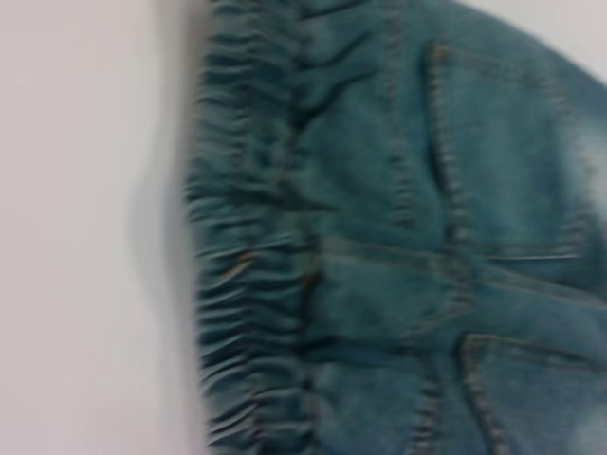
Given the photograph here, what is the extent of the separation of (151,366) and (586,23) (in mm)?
444

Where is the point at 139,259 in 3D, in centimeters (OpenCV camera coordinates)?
(-5.7, 1.1, 21.0)

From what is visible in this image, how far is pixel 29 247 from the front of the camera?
0.623 ft

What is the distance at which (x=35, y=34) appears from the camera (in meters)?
0.206

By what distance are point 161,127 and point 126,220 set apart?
0.041 meters

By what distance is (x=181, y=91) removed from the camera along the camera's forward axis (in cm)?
23.6

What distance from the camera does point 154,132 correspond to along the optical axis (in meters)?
0.224

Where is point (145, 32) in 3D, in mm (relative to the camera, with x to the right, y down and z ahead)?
(-60, -79, 232)

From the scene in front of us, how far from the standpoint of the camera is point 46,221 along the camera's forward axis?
19.5 cm

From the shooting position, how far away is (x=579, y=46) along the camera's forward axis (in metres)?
0.448

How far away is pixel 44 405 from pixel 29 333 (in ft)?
0.075

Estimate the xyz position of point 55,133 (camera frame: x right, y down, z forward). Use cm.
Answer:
(-8.4, -3.4, 20.3)

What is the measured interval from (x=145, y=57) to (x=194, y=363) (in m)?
0.121

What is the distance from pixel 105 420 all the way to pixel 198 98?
0.129 m

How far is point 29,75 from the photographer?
20.2 cm

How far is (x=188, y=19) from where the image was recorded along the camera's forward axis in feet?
0.803

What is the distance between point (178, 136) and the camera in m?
0.230

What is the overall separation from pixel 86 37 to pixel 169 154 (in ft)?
0.170
